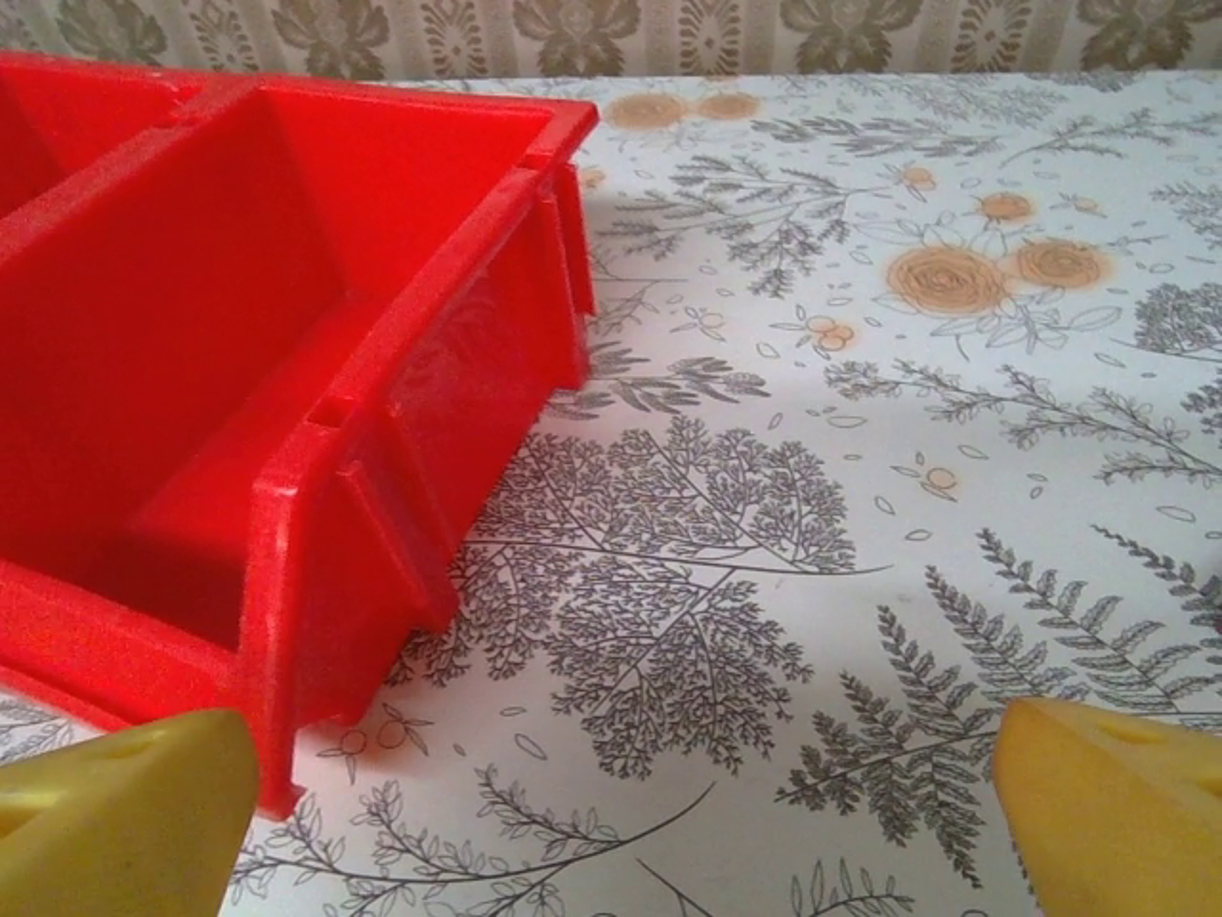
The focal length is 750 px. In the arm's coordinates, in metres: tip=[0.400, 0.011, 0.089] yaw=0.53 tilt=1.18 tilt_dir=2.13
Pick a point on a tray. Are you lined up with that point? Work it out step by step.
Tray: at (308, 480)
Where the gripper would land, going straight down: (653, 889)
Gap right in the image ≈ -0.051 m
Gap up in the image ≈ 0.045 m
Image right, in the arm's axes = (cos(yaw), sin(yaw)) = (cos(0.53), sin(0.53)) = (0.863, 0.506)
Image up, in the arm's axes = (-sin(yaw), cos(yaw)) = (-0.506, 0.863)
Move = gap right · image right + gap up · image up = -0.051 · (0.863, 0.506) + 0.045 · (-0.506, 0.863) = (-0.067, 0.013) m
Target = tip + move = (0.400, 0.011) + (-0.067, 0.013) = (0.333, 0.024) m
Distance to move = √((-0.067)² + 0.013²) = 0.068 m
Lined up (within 0.02 m)? 0.068 ≥ 0.02, so no
